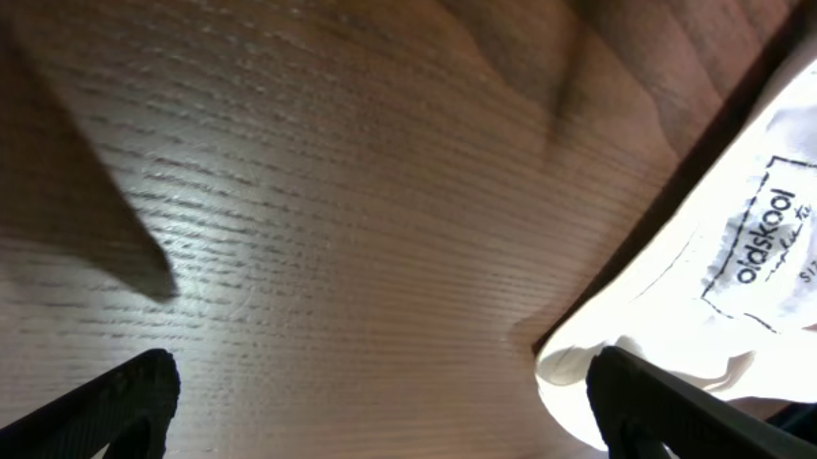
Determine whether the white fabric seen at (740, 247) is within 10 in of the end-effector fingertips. yes
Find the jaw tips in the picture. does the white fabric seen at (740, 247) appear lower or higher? higher
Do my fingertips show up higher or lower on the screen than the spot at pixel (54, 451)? higher
